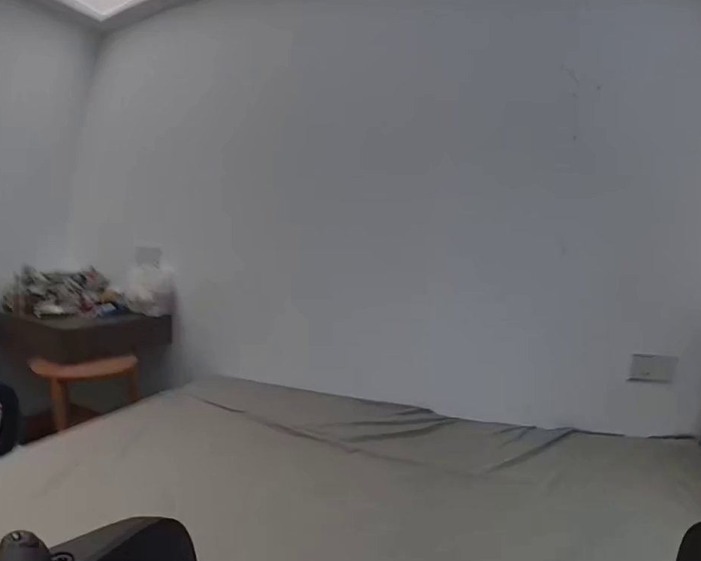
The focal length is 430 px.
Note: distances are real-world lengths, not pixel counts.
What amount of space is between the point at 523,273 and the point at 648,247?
468 millimetres

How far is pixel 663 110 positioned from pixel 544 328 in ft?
3.10

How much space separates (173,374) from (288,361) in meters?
0.66

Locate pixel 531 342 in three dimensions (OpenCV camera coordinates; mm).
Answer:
(624, 210, 1373)

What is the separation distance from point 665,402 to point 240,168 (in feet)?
6.32

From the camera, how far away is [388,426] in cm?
133.6

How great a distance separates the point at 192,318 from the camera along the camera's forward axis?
1.88 m

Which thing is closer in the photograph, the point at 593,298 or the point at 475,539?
the point at 475,539

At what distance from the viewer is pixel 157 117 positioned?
78.04 inches

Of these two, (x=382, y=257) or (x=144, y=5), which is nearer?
(x=382, y=257)

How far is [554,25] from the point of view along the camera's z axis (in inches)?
52.73

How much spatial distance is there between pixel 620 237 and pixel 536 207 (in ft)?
1.05

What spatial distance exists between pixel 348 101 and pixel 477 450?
4.451ft

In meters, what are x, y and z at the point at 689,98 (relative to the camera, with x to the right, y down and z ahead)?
(1.209, -0.728, 1.155)

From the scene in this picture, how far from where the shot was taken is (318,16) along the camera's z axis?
66.47 inches

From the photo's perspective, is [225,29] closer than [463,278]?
No

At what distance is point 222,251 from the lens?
181.5 centimetres

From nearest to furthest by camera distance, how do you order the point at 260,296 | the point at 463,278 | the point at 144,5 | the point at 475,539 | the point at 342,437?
the point at 475,539, the point at 342,437, the point at 463,278, the point at 260,296, the point at 144,5

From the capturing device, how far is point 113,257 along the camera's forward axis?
6.815ft

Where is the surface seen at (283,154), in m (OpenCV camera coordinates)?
(-0.284, -0.515, 1.715)

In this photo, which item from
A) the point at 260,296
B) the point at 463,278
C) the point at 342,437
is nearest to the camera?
the point at 342,437

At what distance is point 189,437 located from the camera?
115.6 centimetres

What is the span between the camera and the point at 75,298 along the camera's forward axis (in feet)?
5.80
